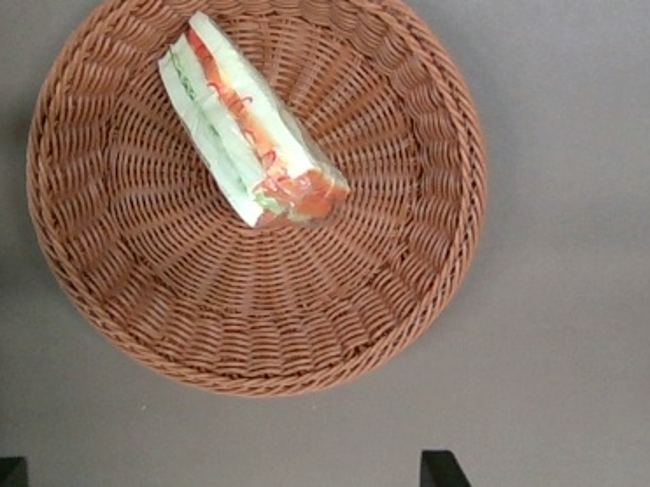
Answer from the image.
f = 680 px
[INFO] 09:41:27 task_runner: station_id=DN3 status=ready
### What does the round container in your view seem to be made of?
It seems to be made of woven wicker or a wicker-like material.

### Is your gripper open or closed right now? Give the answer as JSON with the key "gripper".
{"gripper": "open"}

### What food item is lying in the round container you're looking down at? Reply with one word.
Sandwich

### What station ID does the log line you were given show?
The log line shows the station ID DN3.

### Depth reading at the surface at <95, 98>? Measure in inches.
around 17.2 inches

